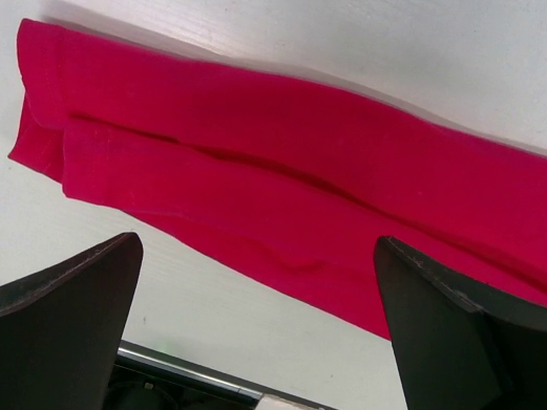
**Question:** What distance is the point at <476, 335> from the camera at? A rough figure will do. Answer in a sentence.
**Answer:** It's roughly 3 inches from the lens.

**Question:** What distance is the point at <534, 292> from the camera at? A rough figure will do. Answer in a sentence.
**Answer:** It's roughly 11 inches from the lens.

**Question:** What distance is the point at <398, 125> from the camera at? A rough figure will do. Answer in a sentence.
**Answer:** It's roughly 9 inches from the lens.

